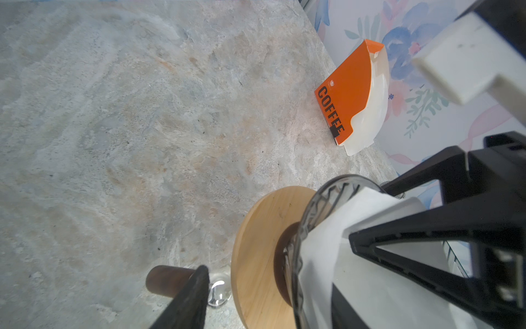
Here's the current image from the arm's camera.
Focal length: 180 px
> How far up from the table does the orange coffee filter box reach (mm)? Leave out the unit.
129
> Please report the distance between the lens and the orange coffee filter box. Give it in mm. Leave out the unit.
345
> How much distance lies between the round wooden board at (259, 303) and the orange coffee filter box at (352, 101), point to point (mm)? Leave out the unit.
347
